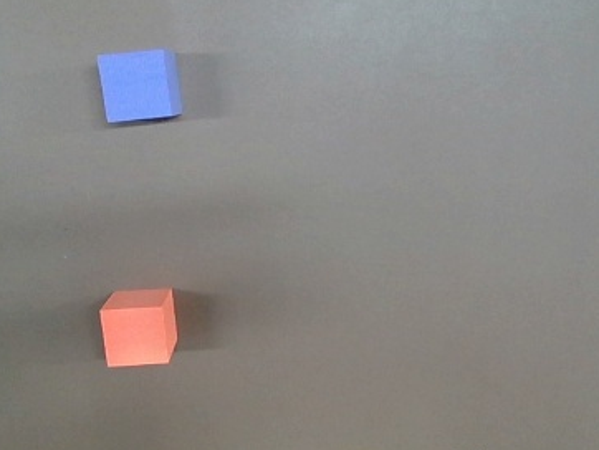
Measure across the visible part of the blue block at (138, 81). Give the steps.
Physical size ≈ 5.9 cm
Edges: (136, 52), (143, 120)
Size in pixels = √((143 - 136)² + (120 - 52)²) = 68 px
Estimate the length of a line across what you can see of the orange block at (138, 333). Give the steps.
Physical size ≈ 7.7 cm
Edges: (135, 290), (141, 364)
Size in pixels = √((141 - 135)² + (364 - 290)²) = 74 px
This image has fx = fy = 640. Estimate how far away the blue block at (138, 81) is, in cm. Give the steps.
Depth = focal length · physical size / size in pixels = 640 · 5.9 / 68 = 55.5 cm
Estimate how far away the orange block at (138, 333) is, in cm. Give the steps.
Depth = focal length · physical size / size in pixels = 640 · 7.7 / 74 = 66.6 cm
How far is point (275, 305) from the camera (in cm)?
68.7
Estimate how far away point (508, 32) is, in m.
0.623
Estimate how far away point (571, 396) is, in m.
0.718
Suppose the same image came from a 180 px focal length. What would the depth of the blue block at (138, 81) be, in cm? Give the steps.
Depth = focal length · physical size / size in pixels = 180 · 5.9 / 68 = 15.6 cm
